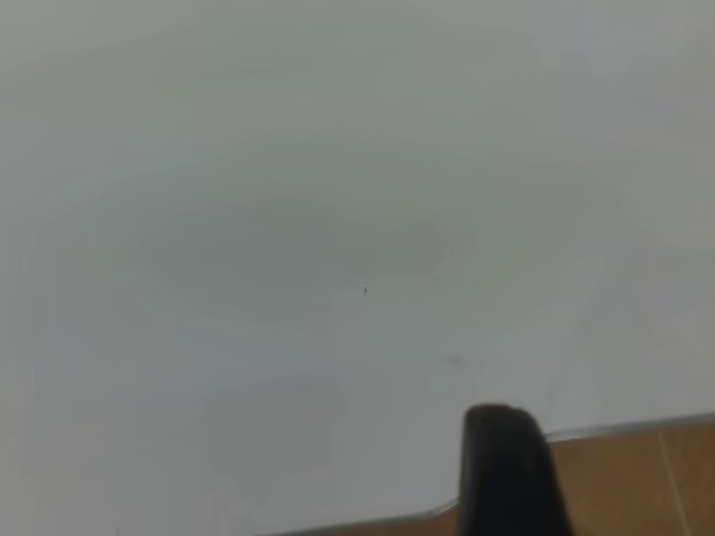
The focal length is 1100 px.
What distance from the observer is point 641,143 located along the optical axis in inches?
20.76

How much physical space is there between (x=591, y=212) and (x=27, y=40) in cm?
28.4

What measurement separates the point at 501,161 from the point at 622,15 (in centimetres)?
10.2

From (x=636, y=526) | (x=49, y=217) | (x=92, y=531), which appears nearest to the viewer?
(x=92, y=531)

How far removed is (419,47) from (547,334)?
15.5 centimetres

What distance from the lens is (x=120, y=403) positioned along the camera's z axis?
0.479 meters

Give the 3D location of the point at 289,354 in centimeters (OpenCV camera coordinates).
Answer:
(-3.0, 3.8, 48.8)

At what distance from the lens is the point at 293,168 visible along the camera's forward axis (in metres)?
0.518

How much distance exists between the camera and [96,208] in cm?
50.9

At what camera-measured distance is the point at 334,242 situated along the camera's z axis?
506 millimetres

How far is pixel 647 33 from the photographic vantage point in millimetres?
547

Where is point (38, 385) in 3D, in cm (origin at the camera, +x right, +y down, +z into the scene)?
(-13.9, 5.1, 48.0)

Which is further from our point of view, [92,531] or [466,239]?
[466,239]

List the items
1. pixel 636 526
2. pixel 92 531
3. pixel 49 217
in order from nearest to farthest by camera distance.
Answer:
1. pixel 92 531
2. pixel 49 217
3. pixel 636 526

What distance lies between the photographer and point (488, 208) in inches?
20.24

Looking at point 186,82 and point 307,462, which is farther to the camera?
point 186,82

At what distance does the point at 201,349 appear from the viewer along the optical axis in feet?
1.600

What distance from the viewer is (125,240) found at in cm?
50.4

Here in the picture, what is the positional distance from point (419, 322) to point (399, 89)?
0.118 m

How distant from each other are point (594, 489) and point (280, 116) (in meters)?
1.140

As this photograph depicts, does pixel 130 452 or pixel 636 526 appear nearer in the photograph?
pixel 130 452

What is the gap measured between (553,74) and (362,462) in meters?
0.210

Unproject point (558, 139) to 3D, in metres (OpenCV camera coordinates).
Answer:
(0.095, -0.061, 0.527)
